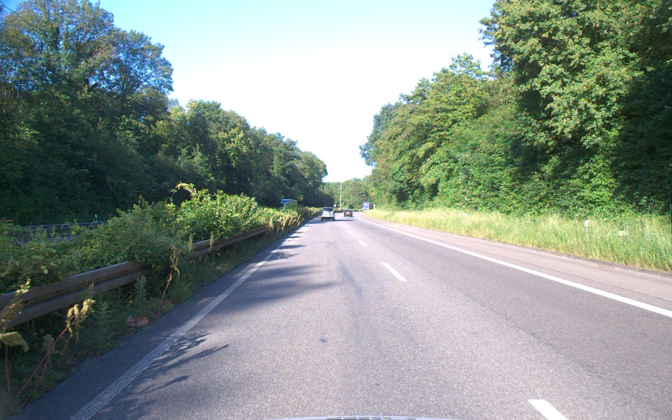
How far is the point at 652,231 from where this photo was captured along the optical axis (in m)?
16.4

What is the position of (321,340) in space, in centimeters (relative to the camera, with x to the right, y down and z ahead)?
(-24, 149, 661)

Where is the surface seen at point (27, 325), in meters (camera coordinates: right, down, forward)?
(-3.16, 1.14, 5.68)

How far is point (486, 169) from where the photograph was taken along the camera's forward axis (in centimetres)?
3937

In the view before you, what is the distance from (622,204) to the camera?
76.6ft

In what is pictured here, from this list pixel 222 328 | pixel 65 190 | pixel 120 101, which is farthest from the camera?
pixel 120 101

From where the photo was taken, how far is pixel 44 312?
5.55m

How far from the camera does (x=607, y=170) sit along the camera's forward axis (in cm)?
2480

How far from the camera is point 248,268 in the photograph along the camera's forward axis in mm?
14387

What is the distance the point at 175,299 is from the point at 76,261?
78.7 inches

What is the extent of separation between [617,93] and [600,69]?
1.22 meters

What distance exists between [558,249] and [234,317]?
1580 cm

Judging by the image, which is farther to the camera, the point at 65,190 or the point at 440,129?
the point at 440,129

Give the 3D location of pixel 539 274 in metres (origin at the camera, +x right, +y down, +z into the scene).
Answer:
(4.81, 1.57, 13.74)

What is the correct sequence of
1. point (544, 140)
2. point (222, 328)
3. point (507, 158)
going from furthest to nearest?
point (507, 158) → point (544, 140) → point (222, 328)

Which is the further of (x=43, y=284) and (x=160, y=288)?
(x=160, y=288)

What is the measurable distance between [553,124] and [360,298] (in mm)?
22657

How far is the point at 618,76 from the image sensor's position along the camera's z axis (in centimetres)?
2360

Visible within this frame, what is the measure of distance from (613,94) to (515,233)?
6.95 meters

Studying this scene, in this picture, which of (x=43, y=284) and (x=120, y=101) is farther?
(x=120, y=101)

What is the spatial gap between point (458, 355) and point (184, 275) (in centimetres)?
570

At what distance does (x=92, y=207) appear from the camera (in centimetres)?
4686

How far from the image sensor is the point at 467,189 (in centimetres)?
4756
